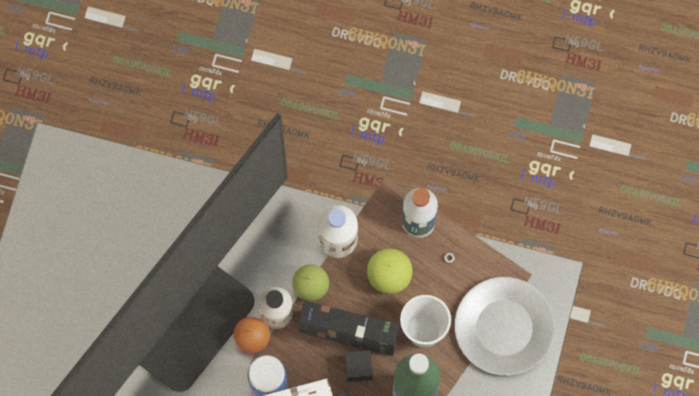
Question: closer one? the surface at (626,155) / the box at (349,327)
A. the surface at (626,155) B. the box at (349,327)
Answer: B. the box at (349,327)

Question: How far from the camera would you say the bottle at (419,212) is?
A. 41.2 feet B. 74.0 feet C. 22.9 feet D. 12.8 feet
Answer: D. 12.8 feet

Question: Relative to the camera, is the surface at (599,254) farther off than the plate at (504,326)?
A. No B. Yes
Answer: B. Yes

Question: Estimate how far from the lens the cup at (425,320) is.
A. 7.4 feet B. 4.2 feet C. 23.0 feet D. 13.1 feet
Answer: D. 13.1 feet

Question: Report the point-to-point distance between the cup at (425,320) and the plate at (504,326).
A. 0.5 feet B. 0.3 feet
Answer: A. 0.5 feet

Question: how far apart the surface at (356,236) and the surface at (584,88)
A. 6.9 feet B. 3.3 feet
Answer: B. 3.3 feet

